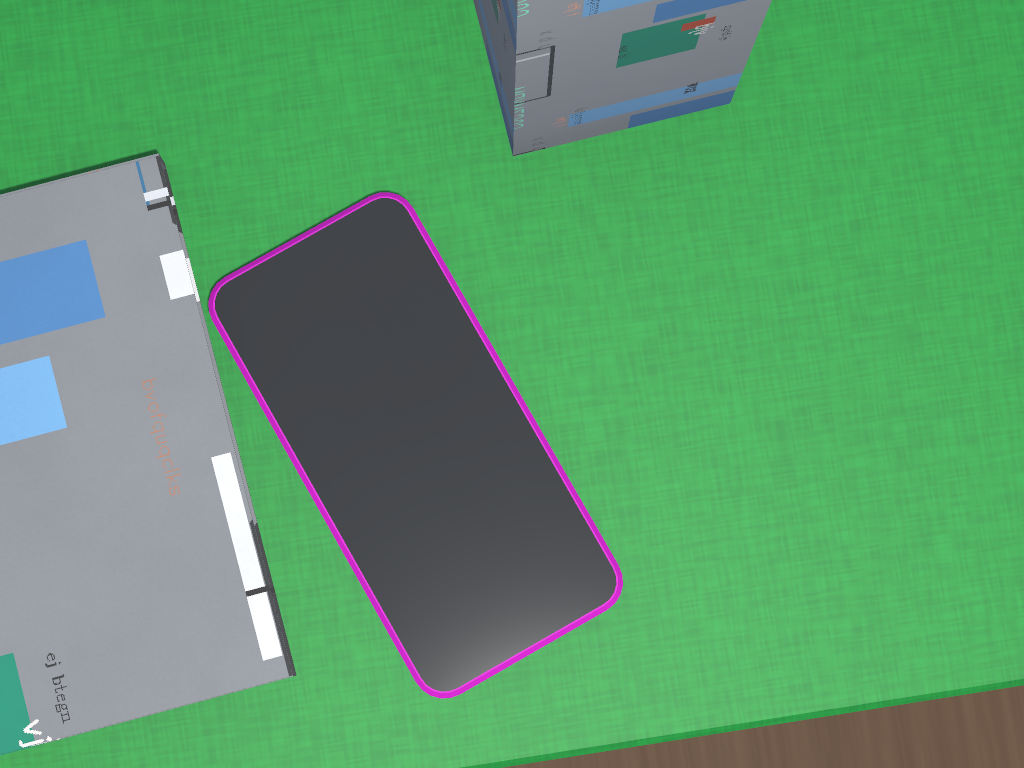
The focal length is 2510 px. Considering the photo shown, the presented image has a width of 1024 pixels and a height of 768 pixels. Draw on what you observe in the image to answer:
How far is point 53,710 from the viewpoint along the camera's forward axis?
727 millimetres

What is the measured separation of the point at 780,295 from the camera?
758mm

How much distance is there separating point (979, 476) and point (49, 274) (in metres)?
0.283

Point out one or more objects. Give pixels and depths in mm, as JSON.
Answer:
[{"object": "phone", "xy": [415, 445], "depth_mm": 744}]

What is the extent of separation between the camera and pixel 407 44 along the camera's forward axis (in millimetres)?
766

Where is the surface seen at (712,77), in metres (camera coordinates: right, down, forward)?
(0.058, -0.088, 0.721)

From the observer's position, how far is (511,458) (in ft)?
2.439

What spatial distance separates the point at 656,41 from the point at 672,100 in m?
0.079

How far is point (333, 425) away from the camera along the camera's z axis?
744 millimetres

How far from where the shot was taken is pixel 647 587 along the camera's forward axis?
747 mm

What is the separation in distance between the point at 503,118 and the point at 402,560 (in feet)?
0.452

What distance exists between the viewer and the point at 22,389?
2.420 feet

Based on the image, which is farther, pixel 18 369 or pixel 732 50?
pixel 18 369

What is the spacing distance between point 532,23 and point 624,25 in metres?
0.034

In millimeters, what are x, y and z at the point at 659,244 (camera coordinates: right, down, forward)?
(45, -42, 759)

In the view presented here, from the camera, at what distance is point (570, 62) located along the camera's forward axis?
0.660 meters

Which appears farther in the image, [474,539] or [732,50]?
[474,539]
